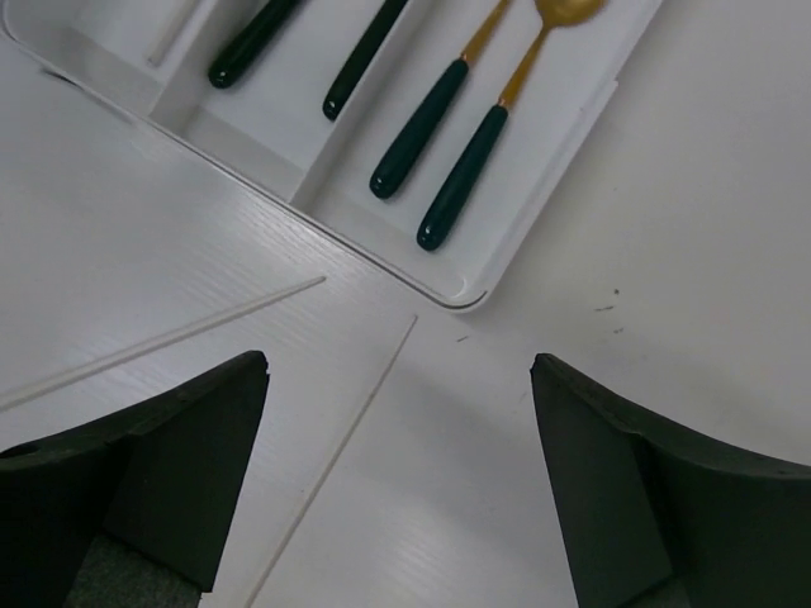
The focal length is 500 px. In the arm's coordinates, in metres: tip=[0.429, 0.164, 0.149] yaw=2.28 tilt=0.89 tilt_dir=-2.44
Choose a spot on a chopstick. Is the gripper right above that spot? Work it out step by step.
Chopstick: pixel (165, 41)
Going straight down, the gripper lands at: (405, 338)
Gap right in the picture ~ -0.129 m
Gap up in the picture ~ 0.161 m
Picture right, in the arm's axes = (cos(yaw), sin(yaw)) = (cos(2.28), sin(2.28)) = (-0.651, 0.759)
Picture up, in the arm's axes = (-sin(yaw), cos(yaw)) = (-0.759, -0.651)
Move = gap right * picture right + gap up * picture up = -0.129 * (-0.651, 0.759) + 0.161 * (-0.759, -0.651) = (-0.038, -0.203) m
Goal = tip + move = (0.429, 0.164) + (-0.038, -0.203) = (0.391, -0.039) m
Length of the move = sqrt((-0.038)**2 + (-0.203)**2) = 0.207 m
Lined up (within 0.02 m)? 0.207 >= 0.02, so no
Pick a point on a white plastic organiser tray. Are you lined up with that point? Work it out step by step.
White plastic organiser tray: pixel (262, 129)
Going straight down, the gripper lands at: (405, 338)
Gap right in the picture ~ -0.077 m
Gap up in the picture ~ 0.113 m
Picture right, in the arm's axes = (cos(yaw), sin(yaw)) = (cos(2.28), sin(2.28)) = (-0.651, 0.759)
Picture up, in the arm's axes = (-sin(yaw), cos(yaw)) = (-0.759, -0.651)
Move = gap right * picture right + gap up * picture up = -0.077 * (-0.651, 0.759) + 0.113 * (-0.759, -0.651) = (-0.036, -0.132) m
Goal = tip + move = (0.429, 0.164) + (-0.036, -0.132) = (0.393, 0.032) m
Length of the move = sqrt((-0.036)**2 + (-0.132)**2) = 0.137 m
Lined up (within 0.02 m)? 0.137 >= 0.02, so no
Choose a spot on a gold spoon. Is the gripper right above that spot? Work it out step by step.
Gold spoon: pixel (465, 167)
Going straight down, the gripper lands at: (405, 338)
Gap right in the picture ~ 0.031 m
Gap up in the picture ~ 0.090 m
Picture right, in the arm's axes = (cos(yaw), sin(yaw)) = (cos(2.28), sin(2.28)) = (-0.651, 0.759)
Picture up, in the arm's axes = (-sin(yaw), cos(yaw)) = (-0.759, -0.651)
Move = gap right * picture right + gap up * picture up = 0.031 * (-0.651, 0.759) + 0.090 * (-0.759, -0.651) = (-0.088, -0.035) m
Goal = tip + move = (0.429, 0.164) + (-0.088, -0.035) = (0.341, 0.129) m
Length of the move = sqrt((-0.088)**2 + (-0.035)**2) = 0.095 m
Lined up (within 0.02 m)? 0.095 >= 0.02, so no
